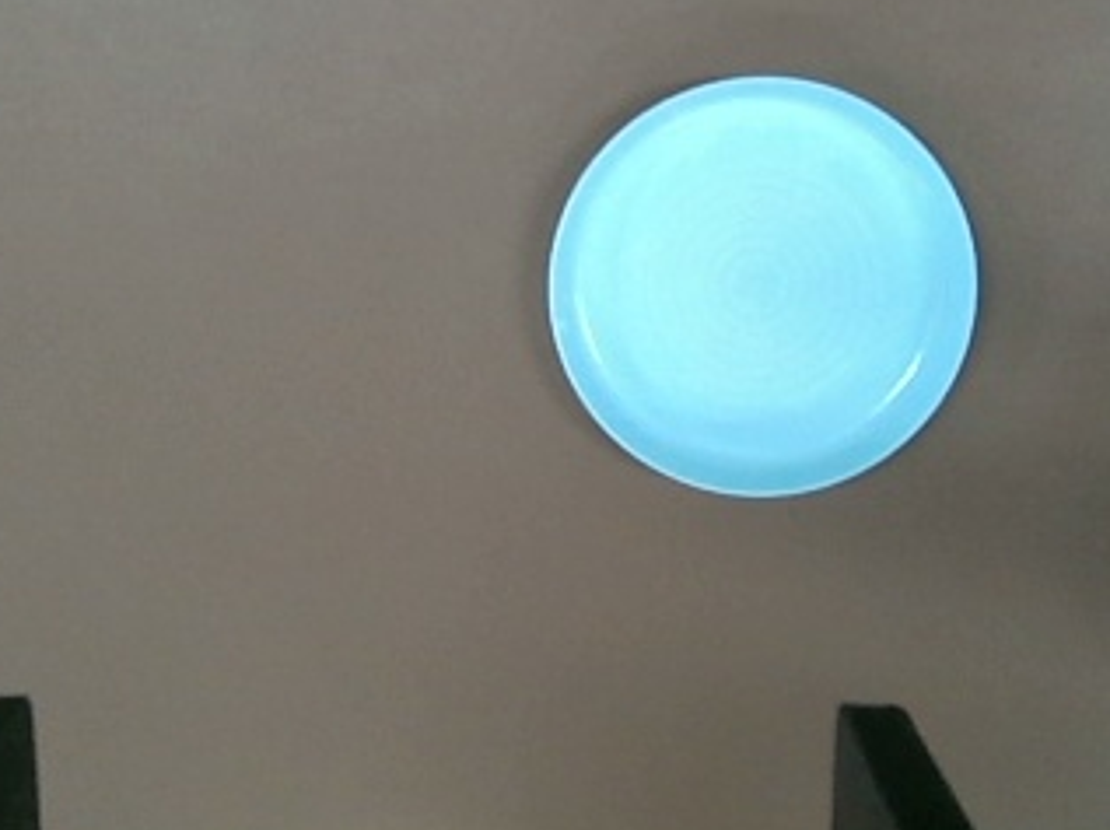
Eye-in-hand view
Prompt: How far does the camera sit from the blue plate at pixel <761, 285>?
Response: 60.9 centimetres.

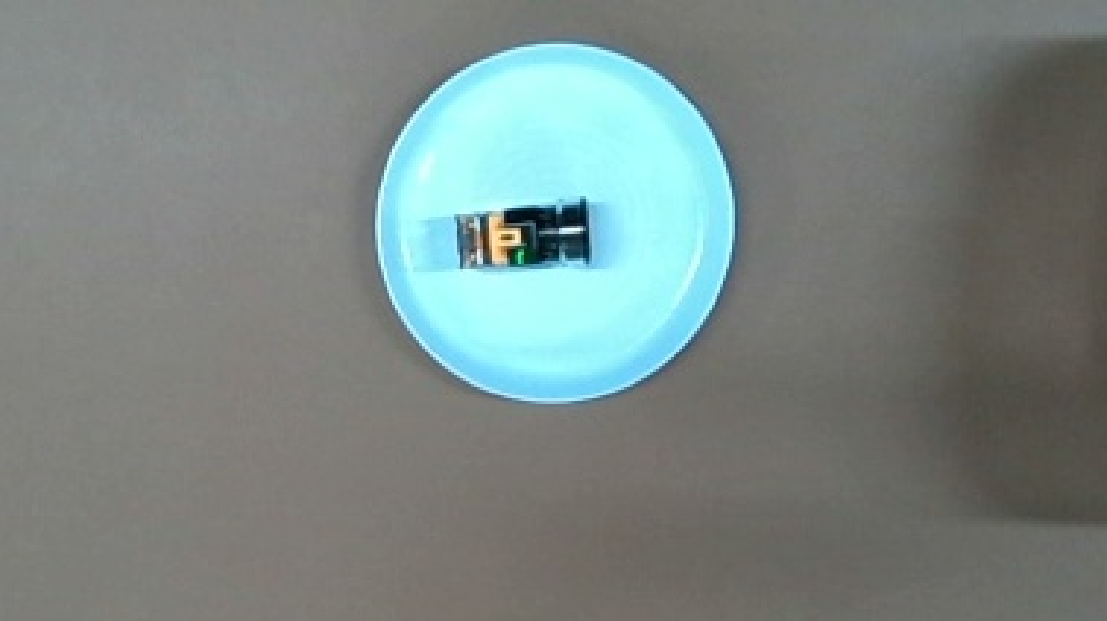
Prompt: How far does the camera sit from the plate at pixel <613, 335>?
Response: 61.1 centimetres.

